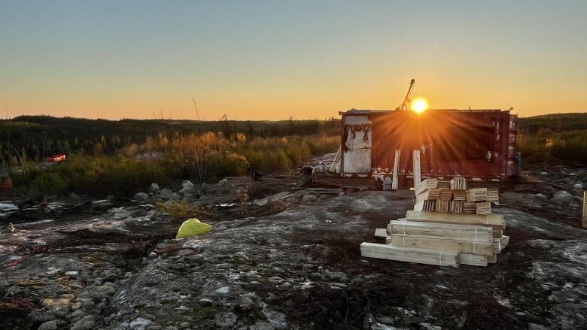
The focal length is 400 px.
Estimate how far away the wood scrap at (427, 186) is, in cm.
538.3
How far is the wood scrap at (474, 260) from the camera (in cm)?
469.1
